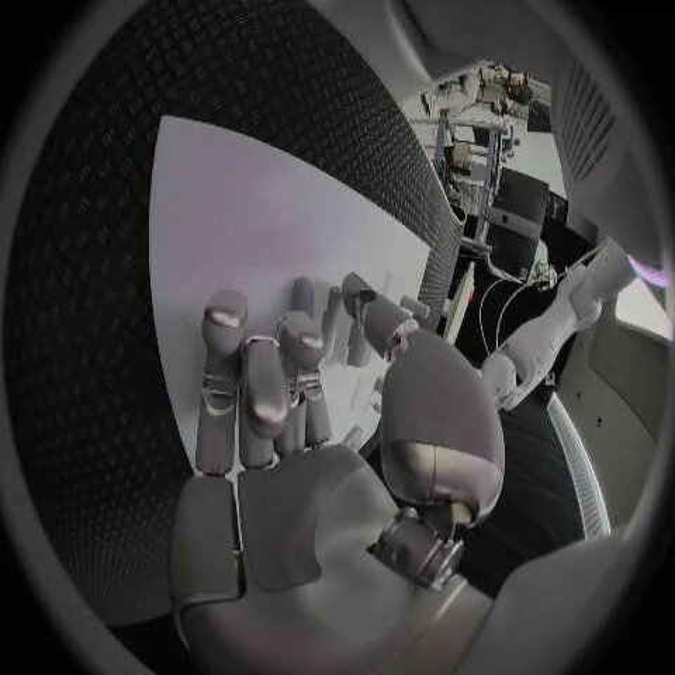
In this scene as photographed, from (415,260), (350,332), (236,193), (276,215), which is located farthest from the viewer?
(415,260)

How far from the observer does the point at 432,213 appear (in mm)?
287

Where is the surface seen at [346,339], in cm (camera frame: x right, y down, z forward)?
(1.5, 0.3, 20.9)

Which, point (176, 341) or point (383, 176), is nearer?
point (176, 341)

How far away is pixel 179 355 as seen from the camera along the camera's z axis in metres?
0.09

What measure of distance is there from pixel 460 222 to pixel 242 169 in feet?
1.90

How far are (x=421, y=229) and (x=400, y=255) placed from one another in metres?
0.08

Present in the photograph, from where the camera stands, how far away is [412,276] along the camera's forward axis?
0.29 metres

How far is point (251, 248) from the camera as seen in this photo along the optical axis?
10.2cm

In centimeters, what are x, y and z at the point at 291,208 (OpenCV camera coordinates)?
(-2.7, -6.7, 11.1)

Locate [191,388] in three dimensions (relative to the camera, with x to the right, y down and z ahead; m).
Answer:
(-0.093, 0.027, 0.101)

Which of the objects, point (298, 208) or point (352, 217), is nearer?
point (298, 208)

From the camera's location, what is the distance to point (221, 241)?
88mm

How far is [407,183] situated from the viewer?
0.20 meters

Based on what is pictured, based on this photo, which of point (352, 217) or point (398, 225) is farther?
point (398, 225)

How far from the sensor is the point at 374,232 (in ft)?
0.59

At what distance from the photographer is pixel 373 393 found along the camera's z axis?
1.113 ft

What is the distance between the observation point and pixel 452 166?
83.8 cm

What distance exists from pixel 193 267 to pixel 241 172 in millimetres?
49

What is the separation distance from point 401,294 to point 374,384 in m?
0.13

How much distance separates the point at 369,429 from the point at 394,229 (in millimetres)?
356

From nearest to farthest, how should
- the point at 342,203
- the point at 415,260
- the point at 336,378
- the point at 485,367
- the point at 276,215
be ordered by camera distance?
1. the point at 276,215
2. the point at 342,203
3. the point at 336,378
4. the point at 415,260
5. the point at 485,367

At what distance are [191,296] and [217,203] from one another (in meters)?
0.04
